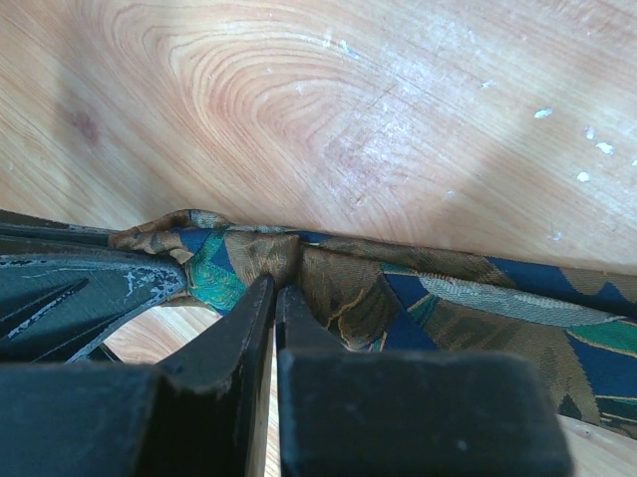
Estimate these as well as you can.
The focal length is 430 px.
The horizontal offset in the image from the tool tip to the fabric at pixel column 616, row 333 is 3 in to the right.
